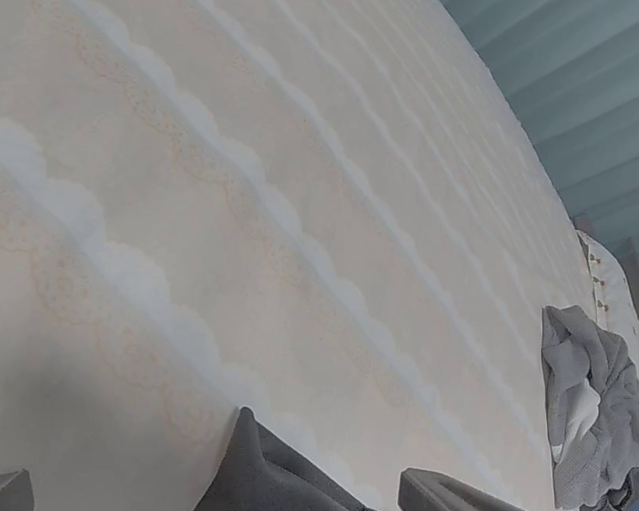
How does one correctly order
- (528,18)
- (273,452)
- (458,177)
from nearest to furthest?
(273,452) → (458,177) → (528,18)

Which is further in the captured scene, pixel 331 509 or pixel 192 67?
pixel 192 67

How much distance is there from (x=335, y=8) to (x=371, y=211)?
0.217 meters

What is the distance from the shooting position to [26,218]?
9.8 cm

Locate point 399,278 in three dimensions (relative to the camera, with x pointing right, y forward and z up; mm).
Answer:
(47, 243, -13)

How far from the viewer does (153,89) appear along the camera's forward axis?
0.151 m

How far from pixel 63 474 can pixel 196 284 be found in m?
0.075

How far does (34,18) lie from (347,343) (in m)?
0.193

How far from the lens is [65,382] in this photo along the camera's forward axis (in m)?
0.092

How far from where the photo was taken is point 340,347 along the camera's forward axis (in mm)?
183

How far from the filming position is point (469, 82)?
0.690 m

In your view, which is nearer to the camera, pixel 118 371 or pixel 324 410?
pixel 118 371

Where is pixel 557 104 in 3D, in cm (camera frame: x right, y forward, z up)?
(83.9, 132.0, 51.4)

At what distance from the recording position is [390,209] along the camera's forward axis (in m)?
0.263

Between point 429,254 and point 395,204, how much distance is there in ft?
0.145

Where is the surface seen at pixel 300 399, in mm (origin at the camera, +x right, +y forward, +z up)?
(-6, 155, -57)

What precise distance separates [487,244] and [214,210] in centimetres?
32.0

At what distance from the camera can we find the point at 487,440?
10.92 inches

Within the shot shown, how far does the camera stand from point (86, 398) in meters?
0.095

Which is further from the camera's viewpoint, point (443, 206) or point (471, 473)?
point (443, 206)

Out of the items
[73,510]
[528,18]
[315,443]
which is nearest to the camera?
[73,510]

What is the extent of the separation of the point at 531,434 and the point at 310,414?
0.306m

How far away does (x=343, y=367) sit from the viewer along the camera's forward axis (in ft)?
0.592
